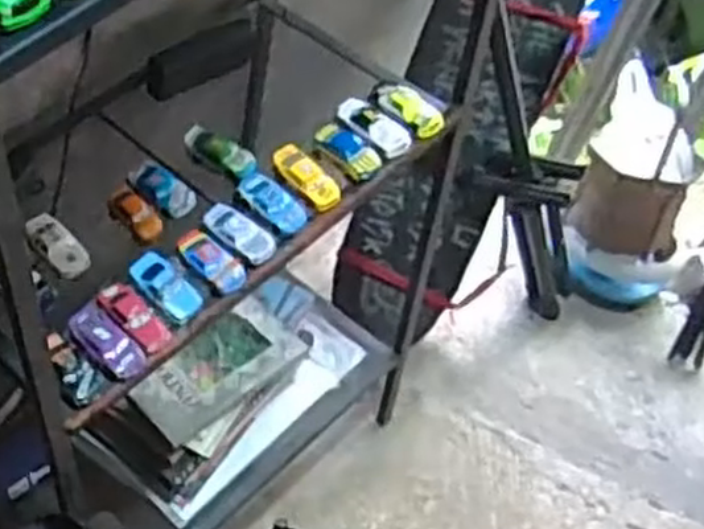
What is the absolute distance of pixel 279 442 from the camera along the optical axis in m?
1.332

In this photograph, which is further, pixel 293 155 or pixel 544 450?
pixel 544 450

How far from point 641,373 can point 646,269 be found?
0.690 ft

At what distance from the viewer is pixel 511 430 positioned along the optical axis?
163.7 cm

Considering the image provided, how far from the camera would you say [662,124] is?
1750 millimetres

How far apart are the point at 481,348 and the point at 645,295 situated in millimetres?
330

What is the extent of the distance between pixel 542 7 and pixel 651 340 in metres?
0.626

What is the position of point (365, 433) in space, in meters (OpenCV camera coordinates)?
(0.009, 0.270, 1.551)

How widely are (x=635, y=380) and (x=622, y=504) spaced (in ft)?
0.820

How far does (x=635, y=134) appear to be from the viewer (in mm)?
1767

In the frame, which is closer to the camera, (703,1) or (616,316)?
(616,316)

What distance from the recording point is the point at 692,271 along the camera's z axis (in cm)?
196.7

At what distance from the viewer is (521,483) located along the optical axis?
1.549 meters

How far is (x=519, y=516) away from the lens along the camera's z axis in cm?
152.2

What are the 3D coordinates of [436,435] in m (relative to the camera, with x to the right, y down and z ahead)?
(0.118, 0.273, 1.574)

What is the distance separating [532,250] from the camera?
1.671 m

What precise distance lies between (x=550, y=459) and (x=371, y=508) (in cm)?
30.5

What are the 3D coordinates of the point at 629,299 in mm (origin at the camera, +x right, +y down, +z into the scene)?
(449, 63, 1811)

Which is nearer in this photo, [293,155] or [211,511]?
[293,155]

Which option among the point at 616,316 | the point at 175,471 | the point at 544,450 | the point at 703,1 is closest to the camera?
the point at 175,471

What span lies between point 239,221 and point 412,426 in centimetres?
75.0

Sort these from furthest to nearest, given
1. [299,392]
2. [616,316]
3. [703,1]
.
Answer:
[703,1], [616,316], [299,392]

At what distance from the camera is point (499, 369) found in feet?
5.633
